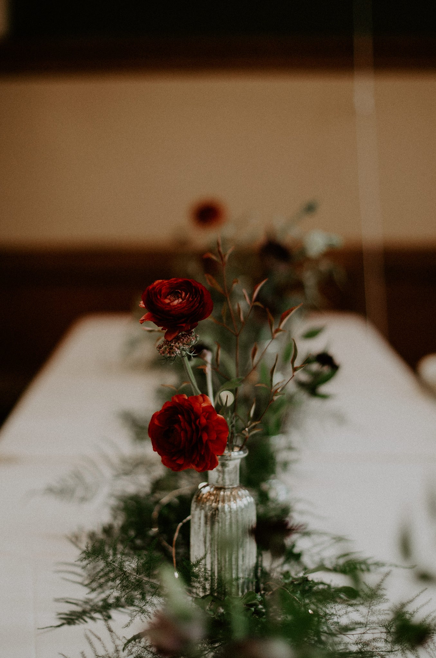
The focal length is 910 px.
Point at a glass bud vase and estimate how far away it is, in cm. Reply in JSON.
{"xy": [224, 529], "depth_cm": 79.7}
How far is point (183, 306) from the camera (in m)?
0.73
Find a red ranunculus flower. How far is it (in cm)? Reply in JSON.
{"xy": [188, 433], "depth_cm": 73.0}
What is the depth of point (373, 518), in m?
1.07
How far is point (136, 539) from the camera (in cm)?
92.9
